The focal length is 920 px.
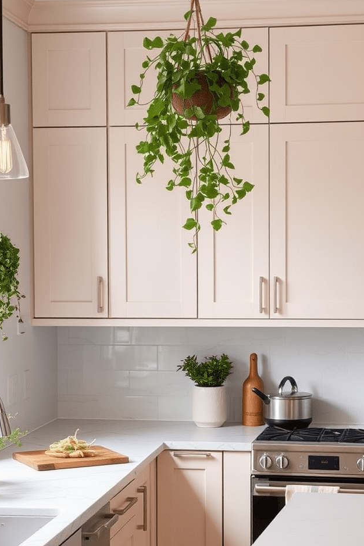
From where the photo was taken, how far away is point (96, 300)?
397 centimetres

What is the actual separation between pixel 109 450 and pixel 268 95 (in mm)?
1602

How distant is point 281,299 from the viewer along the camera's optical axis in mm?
3855

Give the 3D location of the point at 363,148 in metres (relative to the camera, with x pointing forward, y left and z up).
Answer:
(3.81, -0.75, 0.51)

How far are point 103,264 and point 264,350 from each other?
885mm

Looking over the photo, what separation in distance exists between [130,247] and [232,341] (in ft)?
2.38

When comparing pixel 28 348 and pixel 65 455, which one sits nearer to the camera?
pixel 65 455

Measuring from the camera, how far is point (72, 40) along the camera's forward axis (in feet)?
13.0

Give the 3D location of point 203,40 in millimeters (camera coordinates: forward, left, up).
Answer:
(2621, -61, 652)

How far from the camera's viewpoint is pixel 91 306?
13.1 ft

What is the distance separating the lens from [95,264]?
398 cm

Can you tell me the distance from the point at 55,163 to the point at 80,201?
199mm

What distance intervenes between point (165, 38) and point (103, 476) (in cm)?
188

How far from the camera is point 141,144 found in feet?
8.66

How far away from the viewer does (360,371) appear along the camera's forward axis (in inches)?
165

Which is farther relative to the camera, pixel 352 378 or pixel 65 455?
pixel 352 378

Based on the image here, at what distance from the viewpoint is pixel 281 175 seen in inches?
152

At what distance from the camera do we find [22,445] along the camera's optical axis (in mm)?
3712

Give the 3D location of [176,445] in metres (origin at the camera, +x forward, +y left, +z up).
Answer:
(3.69, 0.02, -0.70)

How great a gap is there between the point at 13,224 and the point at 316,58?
1.43 m
